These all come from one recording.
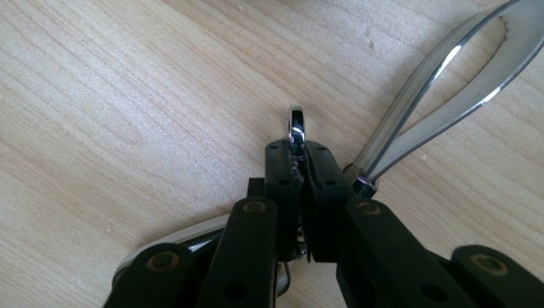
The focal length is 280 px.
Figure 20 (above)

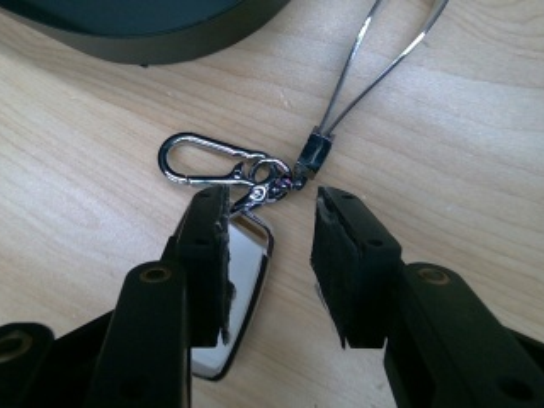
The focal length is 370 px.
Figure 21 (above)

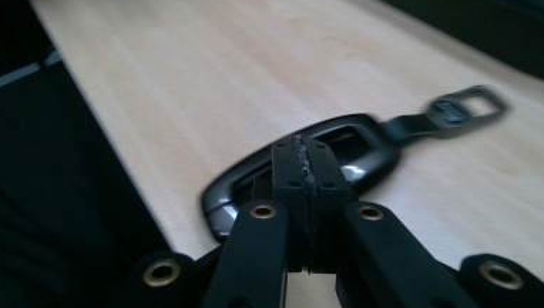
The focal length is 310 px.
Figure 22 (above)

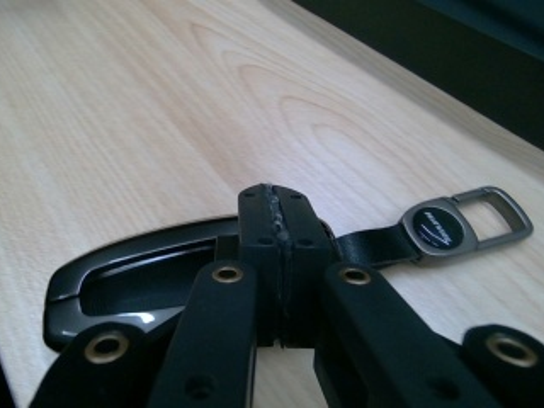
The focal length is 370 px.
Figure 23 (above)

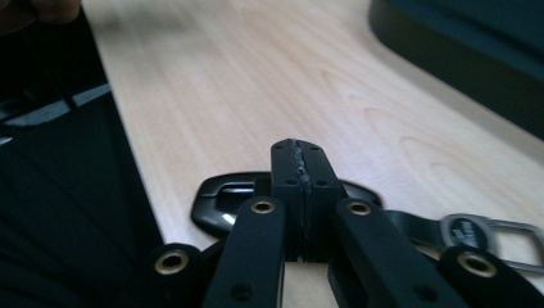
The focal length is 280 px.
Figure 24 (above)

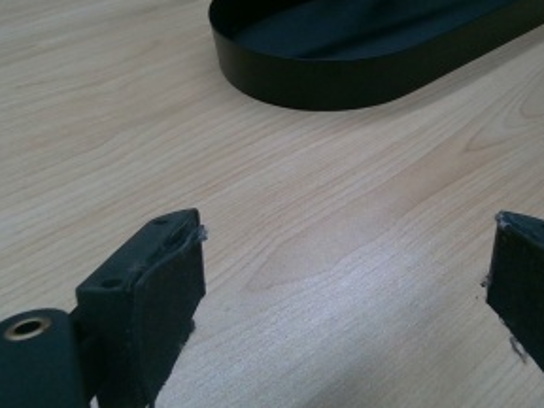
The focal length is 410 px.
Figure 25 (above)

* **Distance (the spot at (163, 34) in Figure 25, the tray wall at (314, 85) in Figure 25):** 15.6 cm
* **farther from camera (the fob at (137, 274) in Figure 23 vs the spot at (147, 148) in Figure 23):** The spot at (147, 148) in Figure 23
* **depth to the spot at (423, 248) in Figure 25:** 16.3 cm
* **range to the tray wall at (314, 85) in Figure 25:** 22.2 cm
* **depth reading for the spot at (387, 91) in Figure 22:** 16.5 cm
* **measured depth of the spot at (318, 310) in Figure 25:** 15.0 cm
